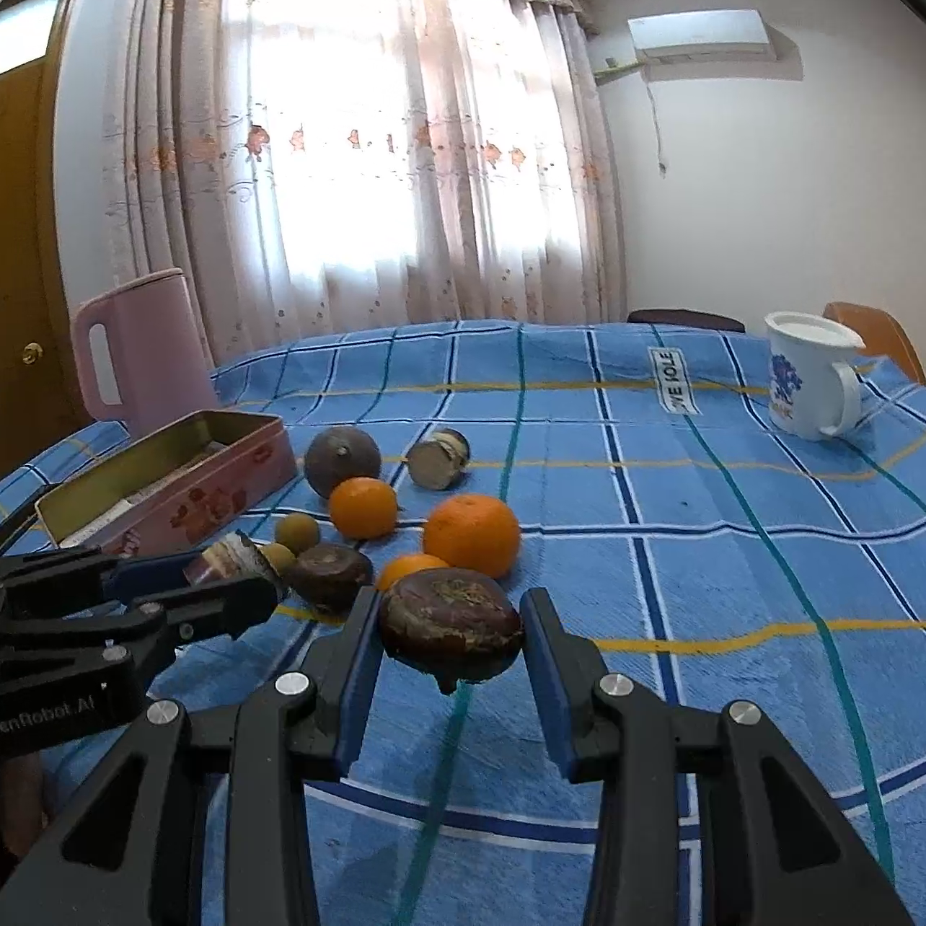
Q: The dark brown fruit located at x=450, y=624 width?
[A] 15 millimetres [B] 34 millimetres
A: [B] 34 millimetres
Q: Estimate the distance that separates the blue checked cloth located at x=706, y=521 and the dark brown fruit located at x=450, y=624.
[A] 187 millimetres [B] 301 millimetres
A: [A] 187 millimetres
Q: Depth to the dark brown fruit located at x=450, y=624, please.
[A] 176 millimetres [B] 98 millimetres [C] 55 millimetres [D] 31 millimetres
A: [B] 98 millimetres
